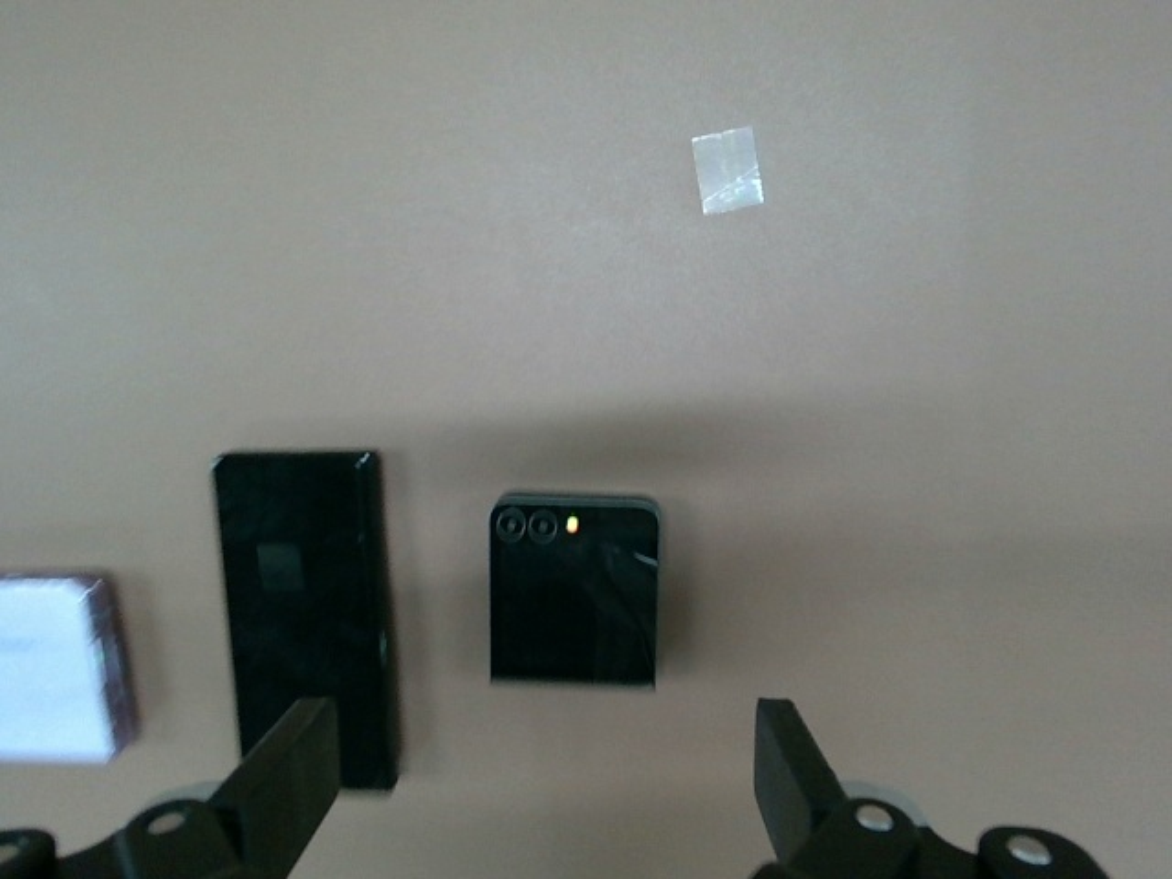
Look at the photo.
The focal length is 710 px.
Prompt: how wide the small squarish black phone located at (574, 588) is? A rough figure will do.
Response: 7 cm

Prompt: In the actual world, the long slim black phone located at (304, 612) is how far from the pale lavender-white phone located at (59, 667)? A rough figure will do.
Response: 12 cm

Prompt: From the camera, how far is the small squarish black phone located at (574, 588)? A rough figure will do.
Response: 29 cm

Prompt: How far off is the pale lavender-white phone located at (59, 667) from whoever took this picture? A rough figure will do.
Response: 32 cm

